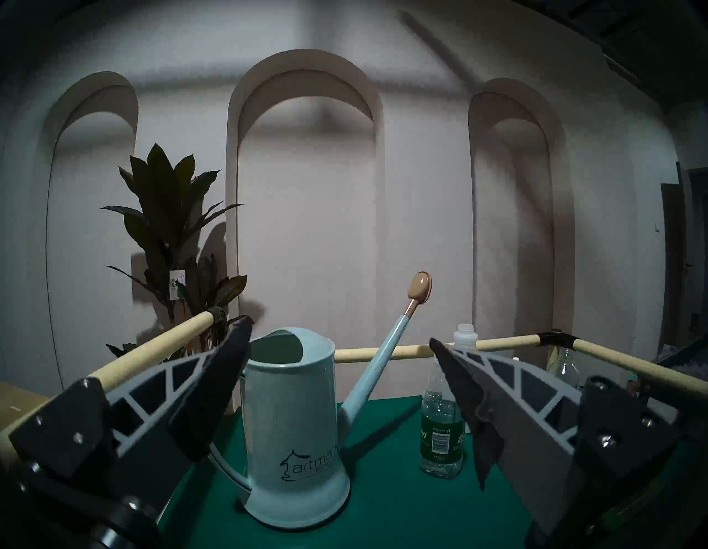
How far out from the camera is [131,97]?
1310 millimetres

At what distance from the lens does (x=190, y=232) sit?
111.8cm

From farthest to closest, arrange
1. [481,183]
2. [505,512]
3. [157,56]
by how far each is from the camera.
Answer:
1. [481,183]
2. [157,56]
3. [505,512]

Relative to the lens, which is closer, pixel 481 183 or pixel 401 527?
pixel 401 527

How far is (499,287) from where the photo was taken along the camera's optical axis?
5.596 ft

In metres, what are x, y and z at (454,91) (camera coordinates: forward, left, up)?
(1.409, -0.609, 1.037)

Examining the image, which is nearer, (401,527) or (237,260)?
(401,527)

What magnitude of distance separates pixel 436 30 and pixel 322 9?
69.4cm

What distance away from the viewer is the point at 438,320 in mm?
1438

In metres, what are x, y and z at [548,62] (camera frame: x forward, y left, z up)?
(1.513, -1.437, 1.502)

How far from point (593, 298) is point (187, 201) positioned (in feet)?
8.088

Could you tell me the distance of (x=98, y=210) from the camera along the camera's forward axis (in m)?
1.316

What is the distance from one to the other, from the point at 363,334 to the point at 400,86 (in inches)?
55.46

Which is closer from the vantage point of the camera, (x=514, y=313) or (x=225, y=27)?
(x=225, y=27)

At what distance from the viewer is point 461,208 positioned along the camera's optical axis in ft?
4.699

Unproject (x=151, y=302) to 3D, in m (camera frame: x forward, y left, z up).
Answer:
(1.226, 0.968, -0.145)

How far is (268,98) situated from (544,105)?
71.15 inches

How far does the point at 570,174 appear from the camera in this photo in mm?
1561

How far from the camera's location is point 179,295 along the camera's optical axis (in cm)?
111.0

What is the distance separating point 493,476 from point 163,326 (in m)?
1.442

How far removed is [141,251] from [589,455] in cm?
160.6

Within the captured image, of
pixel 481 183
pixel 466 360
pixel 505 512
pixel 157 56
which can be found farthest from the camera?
pixel 481 183

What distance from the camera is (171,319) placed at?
1.143m
